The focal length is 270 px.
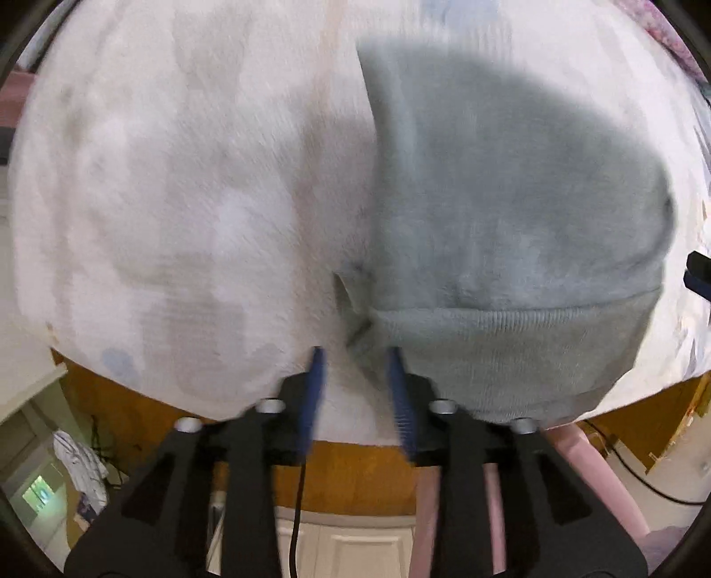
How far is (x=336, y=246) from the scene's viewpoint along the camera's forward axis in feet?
0.73

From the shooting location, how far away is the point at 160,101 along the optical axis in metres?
0.18

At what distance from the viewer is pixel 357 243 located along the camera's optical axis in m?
0.22

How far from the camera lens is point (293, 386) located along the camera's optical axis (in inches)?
3.83

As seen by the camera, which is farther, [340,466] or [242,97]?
[340,466]

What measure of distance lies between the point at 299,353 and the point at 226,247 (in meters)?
0.12

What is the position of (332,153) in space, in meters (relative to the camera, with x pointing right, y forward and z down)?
(-0.019, 0.205, -0.109)

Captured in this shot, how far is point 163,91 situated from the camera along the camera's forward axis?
182 mm

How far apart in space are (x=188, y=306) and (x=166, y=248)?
63mm

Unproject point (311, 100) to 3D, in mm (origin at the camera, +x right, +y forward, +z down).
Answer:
(-38, 194, -160)

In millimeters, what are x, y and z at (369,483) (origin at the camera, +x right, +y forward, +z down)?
(65, 1009, 900)

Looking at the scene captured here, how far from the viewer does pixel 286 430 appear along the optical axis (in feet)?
0.25

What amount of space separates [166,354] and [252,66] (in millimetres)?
316

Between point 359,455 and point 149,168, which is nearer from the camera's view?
point 149,168

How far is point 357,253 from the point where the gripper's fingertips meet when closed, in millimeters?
110

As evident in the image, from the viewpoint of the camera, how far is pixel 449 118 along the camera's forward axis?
128 mm

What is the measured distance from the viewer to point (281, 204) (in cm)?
21.5

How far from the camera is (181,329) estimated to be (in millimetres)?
241

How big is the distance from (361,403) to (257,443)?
206mm

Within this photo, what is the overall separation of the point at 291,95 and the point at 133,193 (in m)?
0.20

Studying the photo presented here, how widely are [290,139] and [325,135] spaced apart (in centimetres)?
3.0

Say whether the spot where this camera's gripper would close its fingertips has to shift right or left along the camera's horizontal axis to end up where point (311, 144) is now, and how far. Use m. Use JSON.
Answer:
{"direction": "left", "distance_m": 0.037}

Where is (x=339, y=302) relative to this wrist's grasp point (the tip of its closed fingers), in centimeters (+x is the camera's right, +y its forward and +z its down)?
(-1.4, 10.1, -2.1)

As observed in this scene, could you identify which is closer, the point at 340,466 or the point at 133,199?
the point at 133,199

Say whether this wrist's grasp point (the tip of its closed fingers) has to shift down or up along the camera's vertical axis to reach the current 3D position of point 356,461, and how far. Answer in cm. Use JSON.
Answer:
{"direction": "down", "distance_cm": 69.9}
